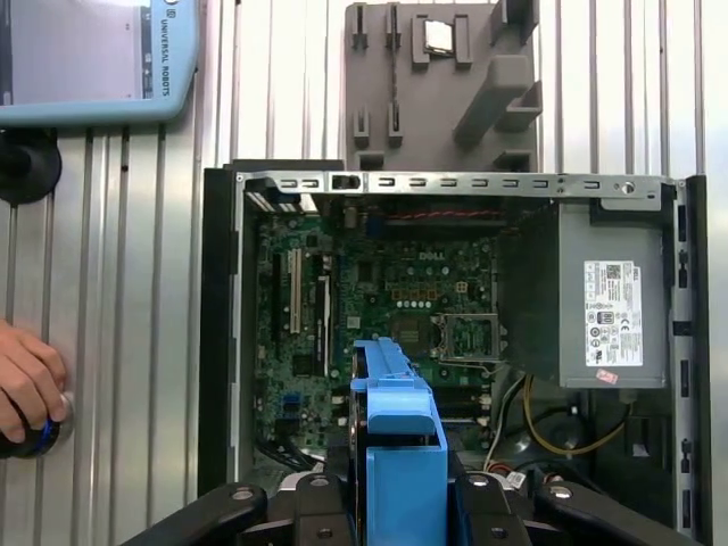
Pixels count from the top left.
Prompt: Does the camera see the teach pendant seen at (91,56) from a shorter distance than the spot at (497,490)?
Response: no

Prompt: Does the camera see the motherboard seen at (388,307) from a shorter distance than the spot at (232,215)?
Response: no

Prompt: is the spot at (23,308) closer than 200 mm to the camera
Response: no

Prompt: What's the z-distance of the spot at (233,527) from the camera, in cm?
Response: 9.8 cm

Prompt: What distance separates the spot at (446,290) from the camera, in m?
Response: 0.469 m

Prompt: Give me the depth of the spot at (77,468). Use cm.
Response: 47.9 cm

